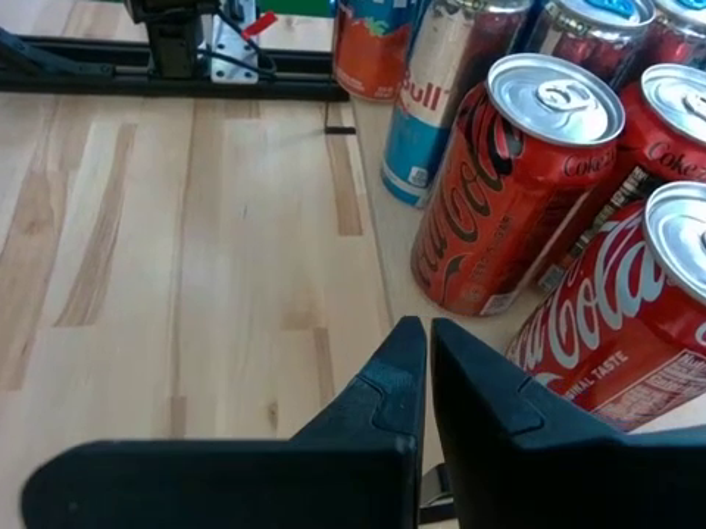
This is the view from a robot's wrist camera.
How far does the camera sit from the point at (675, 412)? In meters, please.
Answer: 0.234 meters
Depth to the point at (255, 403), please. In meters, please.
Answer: 0.365 meters
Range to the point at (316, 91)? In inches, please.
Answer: 22.2 inches
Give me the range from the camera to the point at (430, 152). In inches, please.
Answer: 10.1 inches
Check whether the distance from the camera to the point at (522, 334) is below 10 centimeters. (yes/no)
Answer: no
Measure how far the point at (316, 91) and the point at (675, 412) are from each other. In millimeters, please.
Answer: 481 millimeters
